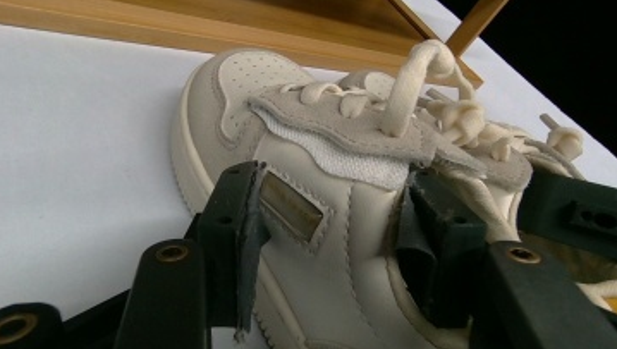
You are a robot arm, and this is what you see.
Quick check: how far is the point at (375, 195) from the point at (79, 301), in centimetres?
8.8 cm.

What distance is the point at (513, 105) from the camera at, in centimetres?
38.8 cm.

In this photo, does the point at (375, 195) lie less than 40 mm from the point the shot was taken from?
No.

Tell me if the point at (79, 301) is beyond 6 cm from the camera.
Yes.

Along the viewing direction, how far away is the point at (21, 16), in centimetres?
15.5 cm.

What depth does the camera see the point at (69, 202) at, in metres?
0.120 m.

